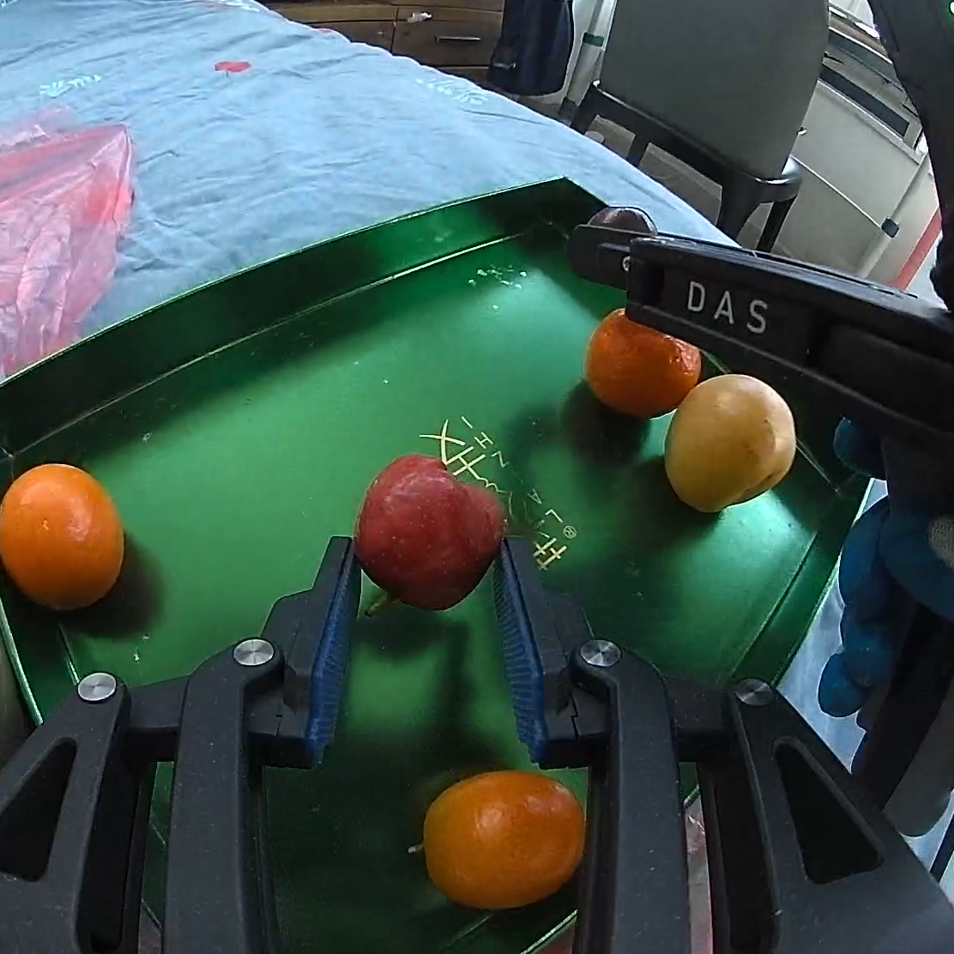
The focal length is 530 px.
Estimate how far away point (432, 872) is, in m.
0.086
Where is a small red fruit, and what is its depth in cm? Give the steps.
Pixel: (426, 534)
Endpoints: (365, 496), (484, 573)
Apparent size = √((484 - 365)² + (573 - 496)²) = 142 px
True size ≈ 3.0 cm
Depth = focal length · true size / apparent size = 530 · 3.0 / 142 = 11.2 cm
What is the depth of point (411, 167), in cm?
29.9
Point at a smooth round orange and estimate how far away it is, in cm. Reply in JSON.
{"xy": [59, 534], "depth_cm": 11.3}
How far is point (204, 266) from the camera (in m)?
0.217
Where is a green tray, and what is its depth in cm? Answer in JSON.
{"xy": [236, 417], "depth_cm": 18.0}
